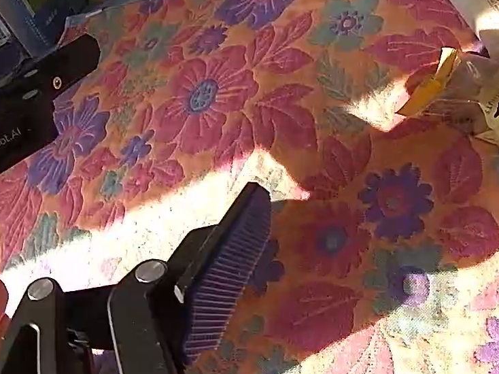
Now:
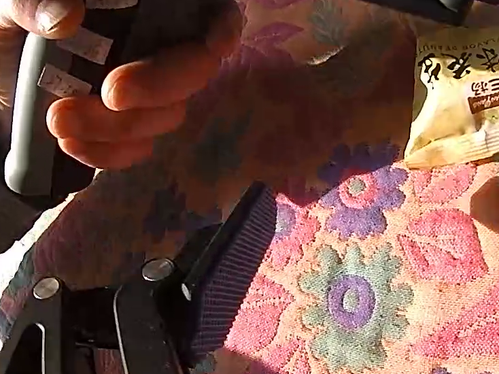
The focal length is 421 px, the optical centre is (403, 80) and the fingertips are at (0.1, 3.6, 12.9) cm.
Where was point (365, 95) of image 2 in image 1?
[381, 134]
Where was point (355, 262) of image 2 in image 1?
[406, 255]
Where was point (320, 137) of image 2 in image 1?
[349, 169]
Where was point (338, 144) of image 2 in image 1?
[368, 174]
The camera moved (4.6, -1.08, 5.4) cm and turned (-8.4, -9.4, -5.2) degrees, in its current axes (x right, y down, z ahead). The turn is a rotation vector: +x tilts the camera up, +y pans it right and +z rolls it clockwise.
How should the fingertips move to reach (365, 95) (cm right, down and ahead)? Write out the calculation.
Match in image 1: (381, 134)
Lens distortion: small
Corrected for the turn = (381, 134) rotated by (8.4, 9.4, 5.2) degrees = (448, 73)
Disparity in x = 448 - 365 = 83 px
Pixels from centre = 448 - 403 = 45 px
Depth = (focal length · move right - pixels from centre · move ahead) / disparity = (421 · 4.6 - 45 · 5.4) / 83 = (1936.6 - 243) / 83 = 1693.6 / 83 = 20.4 cm
Right of the camera = (x - centre x) · depth / focal length = (365 - 403) · 20.4 / 421 = -1.8 cm
Down from the camera = (y - centre y) · depth / focal length = (95 - 80) · 20.4 / 421 = 0.7 cm
From the fingertips = (right, down, depth) - fingertips = (-1.8, 0.7, 20.4) - (0.1, 3.6, 12.9) = (-1.9, -2.9, 7.5) cm
Between the fingers? no
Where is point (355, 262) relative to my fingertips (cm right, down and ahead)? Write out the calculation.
Match in image 1: (406, 255)
Lens distortion: significant, but it mostly cancels in the depth
Corrected for the turn = (406, 255) rotated by (8.4, 9.4, 5.2) degrees = (461, 190)
Disparity in x = 461 - 355 = 106 px
Pixels from centre = 461 - 403 = 58 px
Depth = (focal length · move right - pixels from centre · move ahead) / disparity = (421 · 4.6 - 58 · 5.4) / 106 = (1936.6 - 313.2) / 106 = 1623.4 / 106 = 15.3 cm
Right of the camera ≈ -1.9 cm
Down from the camera ≈ 7.2 cm
From the fingertips = (right, down, depth) - fingertips = (-1.9, 7.2, 15.3) - (0.1, 3.6, 12.9) = (-2.0, 3.6, 2.4) cm
Between the fingers? no
